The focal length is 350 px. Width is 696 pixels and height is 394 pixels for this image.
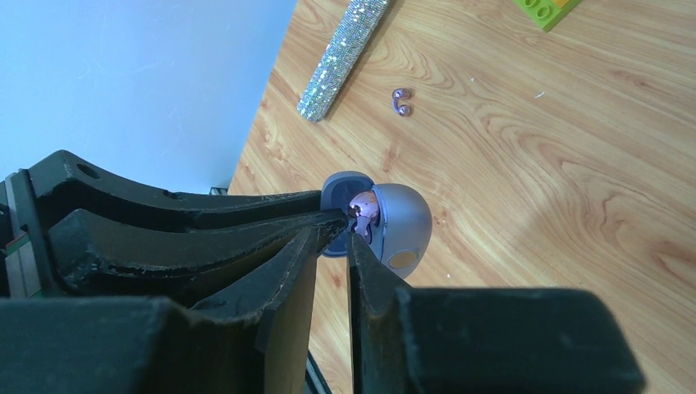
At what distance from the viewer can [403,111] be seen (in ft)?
1.22

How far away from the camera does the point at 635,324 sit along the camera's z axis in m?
0.23

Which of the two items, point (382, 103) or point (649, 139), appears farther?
point (382, 103)

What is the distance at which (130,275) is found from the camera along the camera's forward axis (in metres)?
0.09

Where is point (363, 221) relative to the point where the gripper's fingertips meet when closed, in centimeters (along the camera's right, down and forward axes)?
(1.4, -0.6, 0.9)

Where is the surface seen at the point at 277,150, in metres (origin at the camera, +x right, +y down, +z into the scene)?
(-0.110, -0.072, 0.577)

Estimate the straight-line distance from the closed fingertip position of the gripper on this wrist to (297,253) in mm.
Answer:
35

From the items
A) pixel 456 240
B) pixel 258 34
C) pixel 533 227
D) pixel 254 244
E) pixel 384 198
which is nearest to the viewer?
pixel 254 244

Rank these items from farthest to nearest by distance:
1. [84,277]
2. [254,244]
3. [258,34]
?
[258,34], [254,244], [84,277]

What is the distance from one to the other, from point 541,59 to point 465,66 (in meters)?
0.07

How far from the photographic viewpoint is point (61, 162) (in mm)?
110

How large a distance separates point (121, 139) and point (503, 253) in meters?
0.63

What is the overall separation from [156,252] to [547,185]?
274mm

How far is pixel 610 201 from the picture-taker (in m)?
0.24

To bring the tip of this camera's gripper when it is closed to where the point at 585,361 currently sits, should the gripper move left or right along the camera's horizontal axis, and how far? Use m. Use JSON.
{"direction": "right", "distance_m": 0.027}

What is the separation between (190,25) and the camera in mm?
554

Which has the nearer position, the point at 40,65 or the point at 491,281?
the point at 491,281

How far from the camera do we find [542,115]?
0.913 feet

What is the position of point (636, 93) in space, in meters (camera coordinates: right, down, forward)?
(0.197, -0.069, 0.235)

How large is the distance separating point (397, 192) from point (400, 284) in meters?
0.08

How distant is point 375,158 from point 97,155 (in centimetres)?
50.4

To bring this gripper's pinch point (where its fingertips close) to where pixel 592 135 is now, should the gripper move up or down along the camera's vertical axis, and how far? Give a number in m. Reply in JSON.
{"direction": "up", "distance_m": 0.061}

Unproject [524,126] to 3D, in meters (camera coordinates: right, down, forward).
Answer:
(0.148, -0.056, 0.288)

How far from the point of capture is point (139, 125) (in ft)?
2.00

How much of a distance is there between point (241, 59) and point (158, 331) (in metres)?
0.67

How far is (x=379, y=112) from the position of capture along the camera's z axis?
0.41 m
